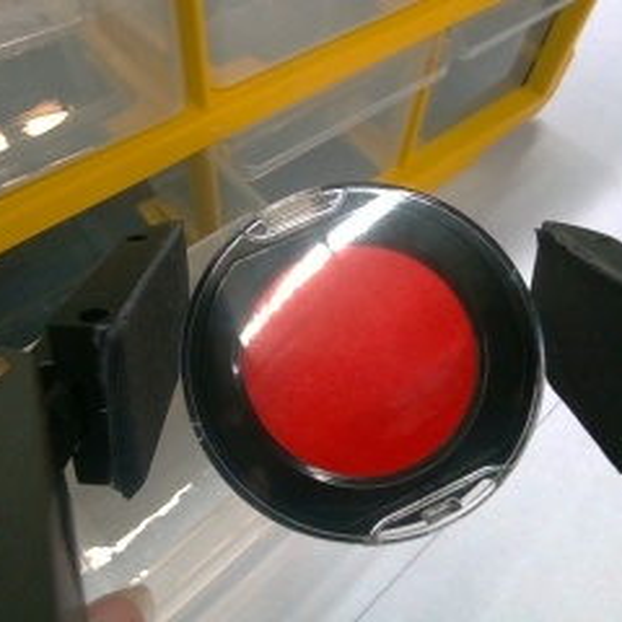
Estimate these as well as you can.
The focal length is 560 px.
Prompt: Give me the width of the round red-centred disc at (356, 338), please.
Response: Something like 36 mm.

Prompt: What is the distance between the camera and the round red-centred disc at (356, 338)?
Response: Its depth is about 89 mm.

